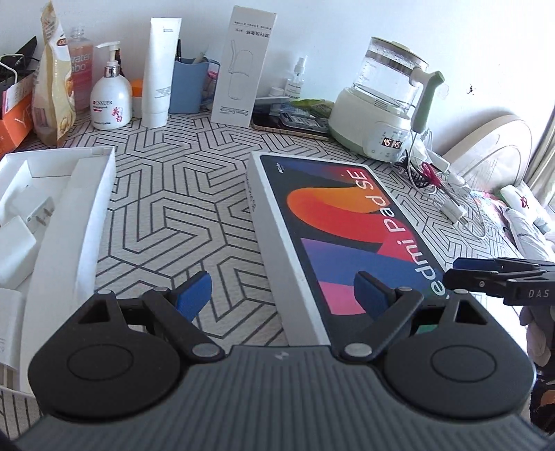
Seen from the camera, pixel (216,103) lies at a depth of forty-one centimetres.
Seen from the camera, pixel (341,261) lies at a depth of twenty centimetres.
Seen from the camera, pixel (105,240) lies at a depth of twenty centimetres.
